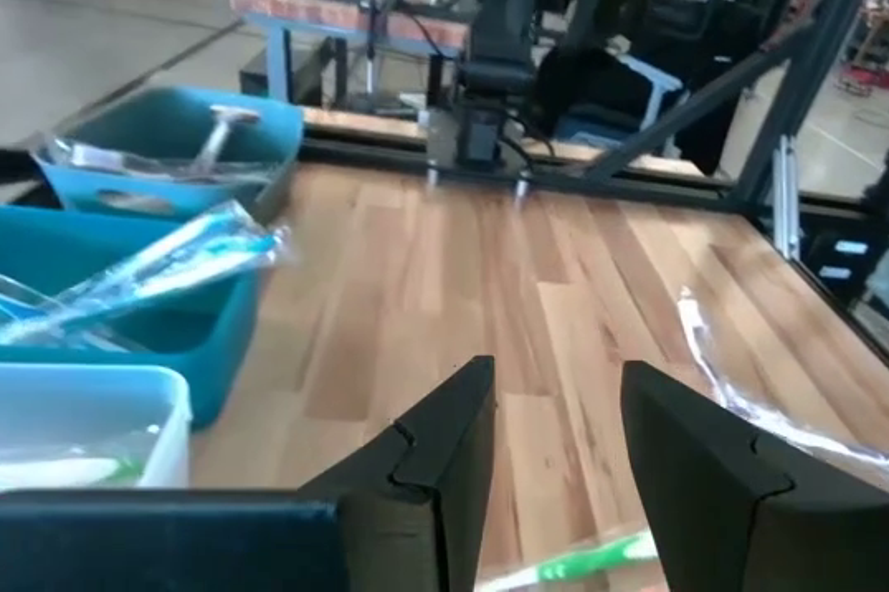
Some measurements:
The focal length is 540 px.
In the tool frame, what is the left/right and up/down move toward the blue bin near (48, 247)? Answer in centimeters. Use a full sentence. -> The in-plane displacement from the gripper axis to the blue bin near (48, 247) amounts to 30.9cm to the left and 3.0cm down.
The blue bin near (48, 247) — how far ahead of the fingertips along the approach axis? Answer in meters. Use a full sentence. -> The forward distance from the fingertips along the gripper's axis to the blue bin near (48, 247) is 0.233m.
